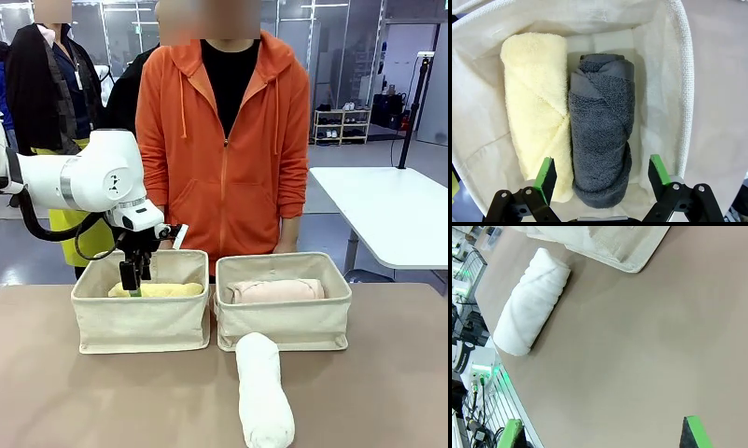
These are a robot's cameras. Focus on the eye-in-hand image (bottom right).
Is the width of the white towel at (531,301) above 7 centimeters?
Yep.
